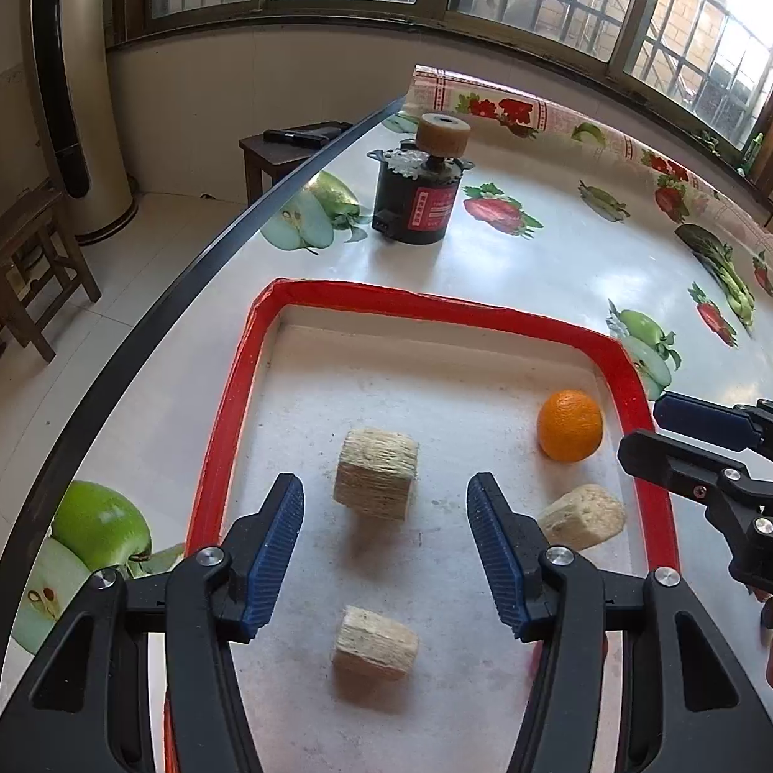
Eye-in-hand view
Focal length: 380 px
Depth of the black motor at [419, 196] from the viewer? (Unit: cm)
Approximately 23.1 cm.
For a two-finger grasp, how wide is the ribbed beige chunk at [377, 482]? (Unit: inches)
About 1.1 in across.
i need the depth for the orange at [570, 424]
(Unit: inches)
The camera is 6.3 in from the orange at [570, 424].
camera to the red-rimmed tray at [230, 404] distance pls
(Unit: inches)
It's about 5.6 in away.
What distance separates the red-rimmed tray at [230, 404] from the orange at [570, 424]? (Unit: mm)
Looks like 147 mm.
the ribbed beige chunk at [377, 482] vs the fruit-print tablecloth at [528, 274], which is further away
That's the fruit-print tablecloth.
